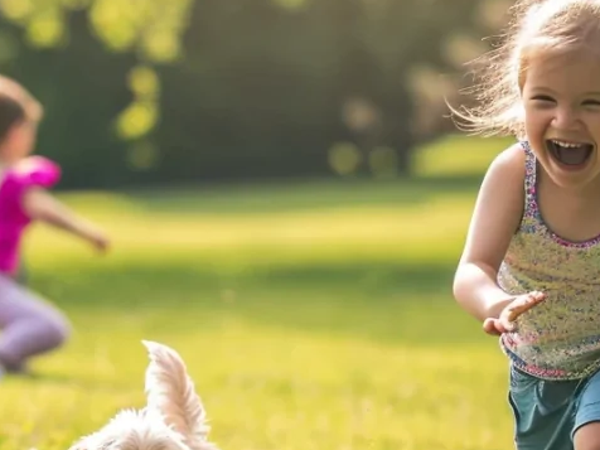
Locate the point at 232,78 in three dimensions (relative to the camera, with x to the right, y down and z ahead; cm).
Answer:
(-179, -387, 4296)

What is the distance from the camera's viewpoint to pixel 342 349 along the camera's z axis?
1323cm

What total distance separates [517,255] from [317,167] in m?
40.0

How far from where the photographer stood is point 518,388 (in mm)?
5762

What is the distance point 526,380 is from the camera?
18.8ft

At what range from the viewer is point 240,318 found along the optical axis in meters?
15.8

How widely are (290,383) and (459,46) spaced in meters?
17.7

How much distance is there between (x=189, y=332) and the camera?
14546mm

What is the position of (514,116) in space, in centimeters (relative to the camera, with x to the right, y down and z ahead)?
(73, -37, 551)

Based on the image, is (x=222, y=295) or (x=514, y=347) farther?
(x=222, y=295)

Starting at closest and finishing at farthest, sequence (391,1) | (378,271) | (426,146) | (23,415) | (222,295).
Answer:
1. (23,415)
2. (222,295)
3. (378,271)
4. (391,1)
5. (426,146)

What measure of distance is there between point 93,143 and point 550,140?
38.0m

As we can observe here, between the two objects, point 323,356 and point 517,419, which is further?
point 323,356

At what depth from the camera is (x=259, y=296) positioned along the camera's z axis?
18185 mm

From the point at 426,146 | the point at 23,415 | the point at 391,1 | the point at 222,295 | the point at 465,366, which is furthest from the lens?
the point at 426,146

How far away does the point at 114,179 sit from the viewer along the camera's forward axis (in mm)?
43151

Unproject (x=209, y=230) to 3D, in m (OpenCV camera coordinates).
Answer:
(-1.68, 0.09, 30.09)

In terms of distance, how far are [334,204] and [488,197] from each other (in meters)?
30.6

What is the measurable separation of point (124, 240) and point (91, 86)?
47.7ft

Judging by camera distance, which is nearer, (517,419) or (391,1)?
(517,419)

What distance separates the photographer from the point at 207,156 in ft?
146

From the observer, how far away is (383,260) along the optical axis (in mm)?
23370

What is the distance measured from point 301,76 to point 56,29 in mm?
17519
